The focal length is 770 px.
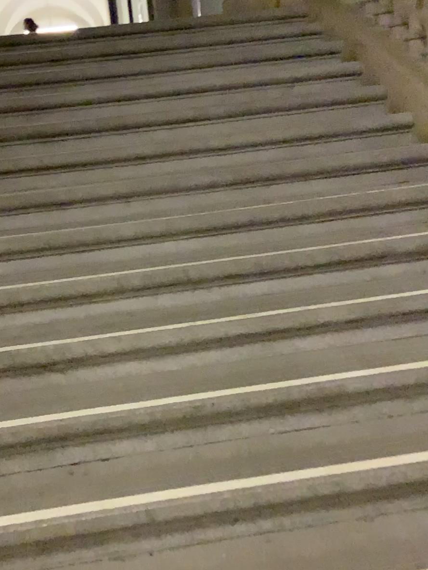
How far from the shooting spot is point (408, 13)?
4144 mm

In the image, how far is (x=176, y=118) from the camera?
4.07 m

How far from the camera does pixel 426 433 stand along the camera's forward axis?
2282mm

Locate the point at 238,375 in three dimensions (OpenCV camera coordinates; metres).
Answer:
(0.08, 0.29, 2.50)

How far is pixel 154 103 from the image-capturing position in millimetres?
4223

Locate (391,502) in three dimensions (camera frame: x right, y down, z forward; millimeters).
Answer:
(481, 593, 2106)

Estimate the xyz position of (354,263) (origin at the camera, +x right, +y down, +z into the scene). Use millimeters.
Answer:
(537, -82, 3008)

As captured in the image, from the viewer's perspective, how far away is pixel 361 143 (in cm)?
370

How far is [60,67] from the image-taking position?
4.74m

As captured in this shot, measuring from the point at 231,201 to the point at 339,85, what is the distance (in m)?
1.23

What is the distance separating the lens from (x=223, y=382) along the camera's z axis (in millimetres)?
2471

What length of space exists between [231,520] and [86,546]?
390mm

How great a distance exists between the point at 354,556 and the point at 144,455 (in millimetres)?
652

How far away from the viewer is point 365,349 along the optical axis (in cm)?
257

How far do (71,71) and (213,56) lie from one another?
851 millimetres

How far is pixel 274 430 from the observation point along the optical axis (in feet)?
7.54
